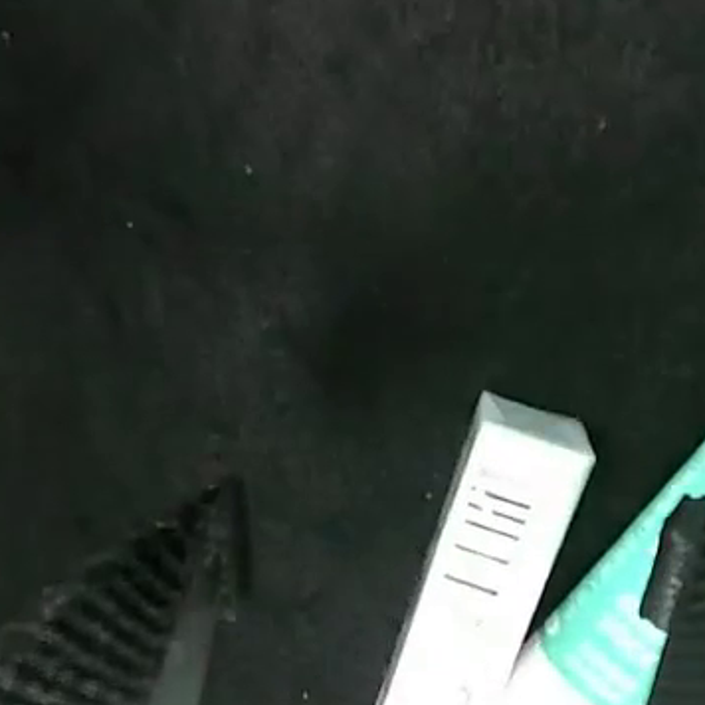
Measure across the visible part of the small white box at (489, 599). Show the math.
Actual size ≈ 1.8 cm
Opposite edges: (423, 577), (532, 614)
Size in pixels = √((532 − 423)² + (614 − 577)²) = 115 px
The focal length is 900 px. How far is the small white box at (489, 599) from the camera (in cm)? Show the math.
Depth = focal length × actual size / size in pixels = 900 × 1.8 / 115 = 14.1 cm
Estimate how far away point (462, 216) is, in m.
0.132
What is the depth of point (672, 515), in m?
0.132
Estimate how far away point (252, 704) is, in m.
0.168
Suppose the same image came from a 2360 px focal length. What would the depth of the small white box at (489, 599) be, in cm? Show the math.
Depth = focal length × actual size / size in pixels = 2360 × 1.8 / 115 = 36.9 cm
